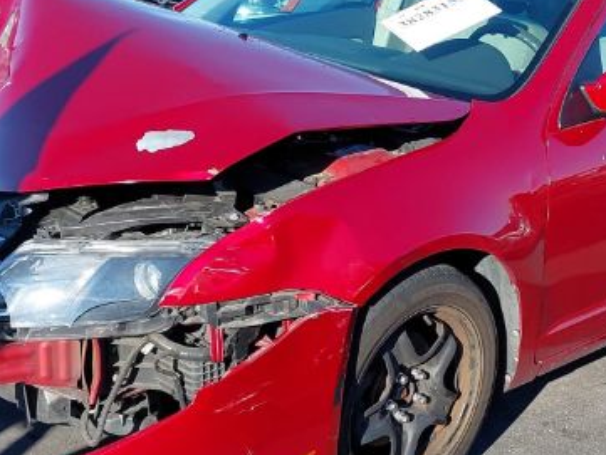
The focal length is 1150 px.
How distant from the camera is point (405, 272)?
10.4 feet

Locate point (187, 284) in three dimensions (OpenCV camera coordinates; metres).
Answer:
(-0.28, 0.14, 2.83)

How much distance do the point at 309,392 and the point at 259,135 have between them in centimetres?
66

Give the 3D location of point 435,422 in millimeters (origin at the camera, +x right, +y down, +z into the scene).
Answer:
(404, 593, 3480)

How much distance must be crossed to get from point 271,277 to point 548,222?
1.08m

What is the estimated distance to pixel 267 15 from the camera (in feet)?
14.8

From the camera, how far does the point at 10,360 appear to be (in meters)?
2.98

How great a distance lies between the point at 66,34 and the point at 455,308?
4.55 feet

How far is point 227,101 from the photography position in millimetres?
3058

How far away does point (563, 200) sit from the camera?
3.55 m

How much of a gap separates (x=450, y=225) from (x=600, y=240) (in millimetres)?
794

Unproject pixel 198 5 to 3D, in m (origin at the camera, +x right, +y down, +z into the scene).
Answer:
(-0.42, -0.90, 4.73)

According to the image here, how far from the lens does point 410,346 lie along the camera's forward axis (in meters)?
3.36

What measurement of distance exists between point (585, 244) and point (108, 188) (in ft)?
5.04

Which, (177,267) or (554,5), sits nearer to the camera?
(177,267)

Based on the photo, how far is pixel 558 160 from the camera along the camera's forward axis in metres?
3.54

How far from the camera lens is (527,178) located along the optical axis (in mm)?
3444

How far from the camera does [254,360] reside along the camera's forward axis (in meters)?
2.82

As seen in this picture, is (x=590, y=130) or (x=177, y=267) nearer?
(x=177, y=267)

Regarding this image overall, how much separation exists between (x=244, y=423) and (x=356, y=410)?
501 millimetres

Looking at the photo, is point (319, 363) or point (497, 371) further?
point (497, 371)
